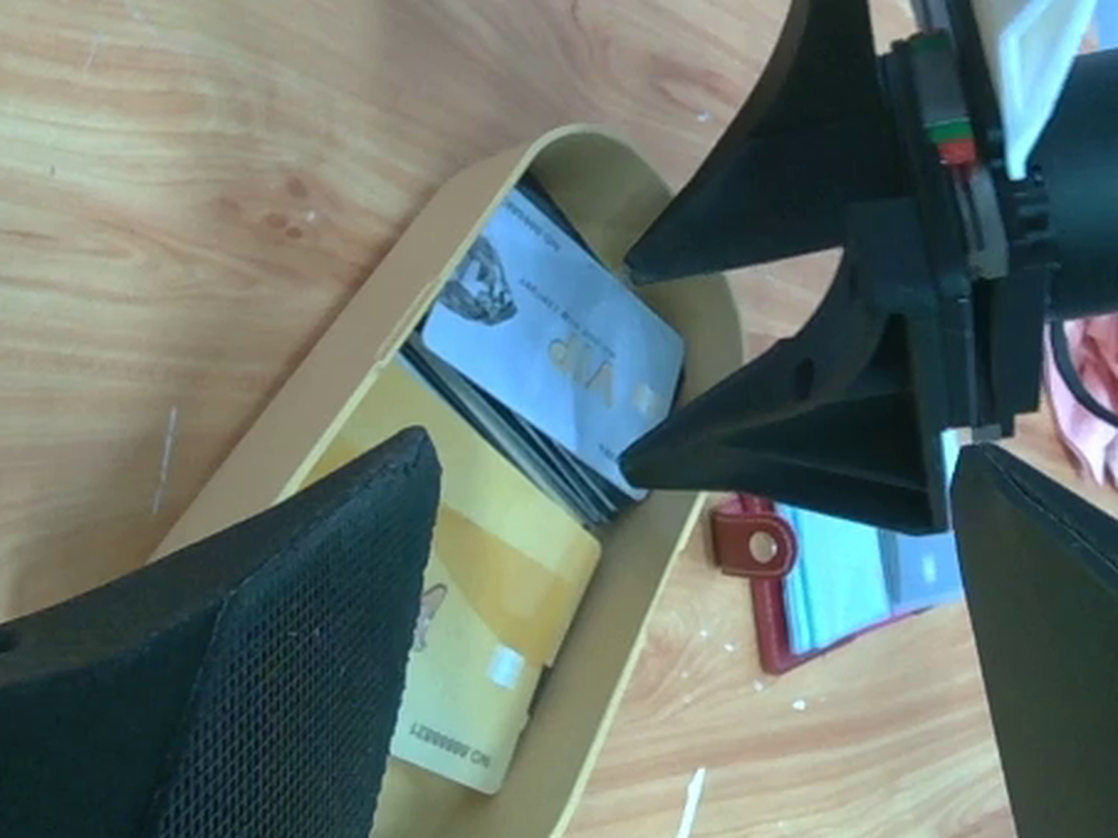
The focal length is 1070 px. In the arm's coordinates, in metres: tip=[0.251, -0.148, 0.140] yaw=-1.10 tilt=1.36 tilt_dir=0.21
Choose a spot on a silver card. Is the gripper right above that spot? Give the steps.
Silver card: pixel (577, 349)
Going straight down, the gripper lands at: (214, 536)
Error right in the image ≈ 0.079 m
Error up in the image ≈ 0.060 m
Image right, in the arm's axes = (cos(yaw), sin(yaw)) = (cos(-1.10), sin(-1.10)) = (0.454, -0.891)
Image up, in the arm's axes = (-sin(yaw), cos(yaw)) = (0.891, 0.454)
Move = error right × image right + error up × image up = 0.079 × (0.454, -0.891) + 0.060 × (0.891, 0.454) = (0.089, -0.043) m
New position = tip + move = (0.251, -0.148) + (0.089, -0.043) = (0.340, -0.191) m
Distance to move = √(0.089² + (-0.043)²) = 0.099 m
Lined up (within 0.02 m)? 0.099 ≥ 0.02, so no
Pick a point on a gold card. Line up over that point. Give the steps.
Gold card: pixel (490, 621)
Going straight down, the gripper lands at: (214, 536)
Error right in the image ≈ 0.062 m
Error up in the image ≈ -0.013 m
Image right, in the arm's axes = (cos(yaw), sin(yaw)) = (cos(-1.10), sin(-1.10)) = (0.454, -0.891)
Image up, in the arm's axes = (-sin(yaw), cos(yaw)) = (0.891, 0.454)
Move = error right × image right + error up × image up = 0.062 × (0.454, -0.891) + (-0.013) × (0.891, 0.454) = (0.017, -0.061) m
New position = tip + move = (0.251, -0.148) + (0.017, -0.061) = (0.268, -0.209) m
Distance to move = √(0.017² + (-0.061)²) = 0.063 m
Lined up to begin with (within 0.02 m)? 0.063 ≥ 0.02, so no
